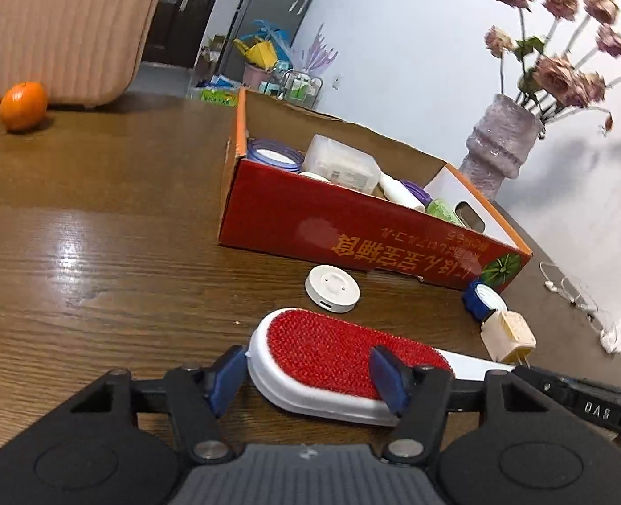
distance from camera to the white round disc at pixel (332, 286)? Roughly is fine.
Looks like 10 in.

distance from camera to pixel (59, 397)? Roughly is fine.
Looks like 4 in.

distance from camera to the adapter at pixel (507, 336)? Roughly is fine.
Looks like 10 in.

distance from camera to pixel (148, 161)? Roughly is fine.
Looks like 12 in.

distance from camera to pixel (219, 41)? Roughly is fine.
Looks like 126 in.

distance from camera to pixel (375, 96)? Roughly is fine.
Looks like 56 in.

